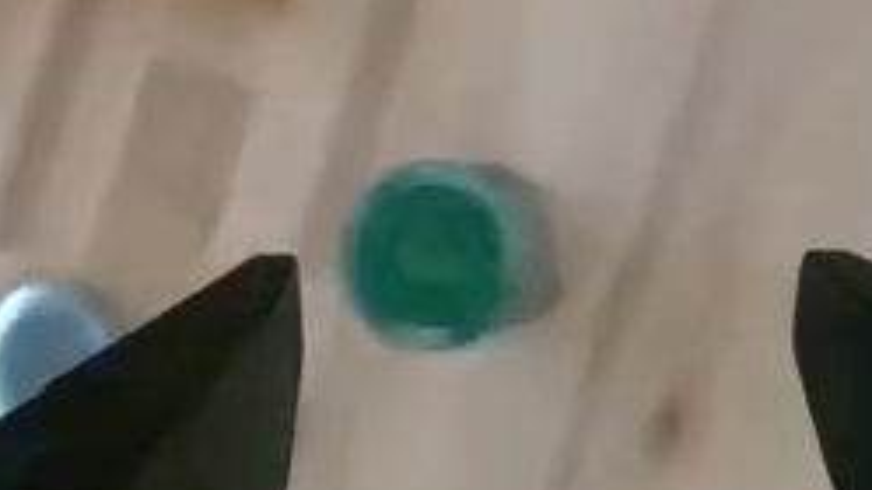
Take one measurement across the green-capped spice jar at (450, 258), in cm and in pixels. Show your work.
Physical size ≈ 4.3 cm
Edge pixels: (450, 162), (450, 348)
Size in pixels = 348 - 162 = 186 px
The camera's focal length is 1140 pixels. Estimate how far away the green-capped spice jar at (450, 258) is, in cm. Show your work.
Depth = focal length · physical size / size in pixels = 1140 · 4.3 / 186 = 26.4 cm
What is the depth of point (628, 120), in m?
0.367
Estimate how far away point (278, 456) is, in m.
0.102
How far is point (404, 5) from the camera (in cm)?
38.5
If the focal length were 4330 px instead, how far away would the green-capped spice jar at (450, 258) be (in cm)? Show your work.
Depth = focal length · physical size / size in pixels = 4330 · 4.3 / 186 = 100.1 cm
